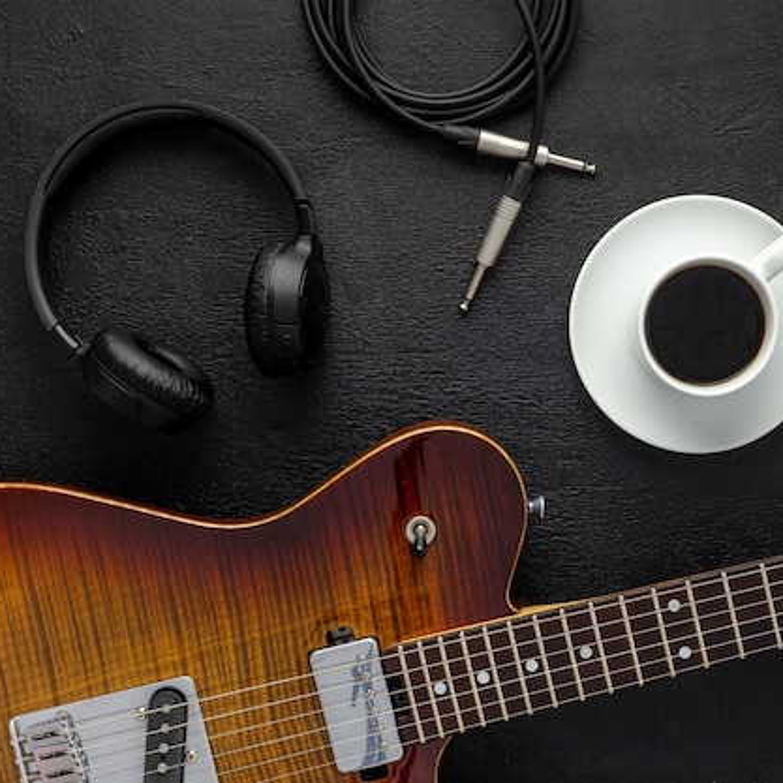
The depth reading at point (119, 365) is 86.3 cm.
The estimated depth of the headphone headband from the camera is 92.6 cm.
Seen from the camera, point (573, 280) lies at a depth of 96.4 cm.
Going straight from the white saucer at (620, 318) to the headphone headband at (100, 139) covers 30.6 cm.
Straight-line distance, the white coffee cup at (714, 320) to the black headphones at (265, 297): 24.3 cm.
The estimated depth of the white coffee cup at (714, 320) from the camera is 91.4 cm.
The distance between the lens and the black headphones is 88.2 cm.
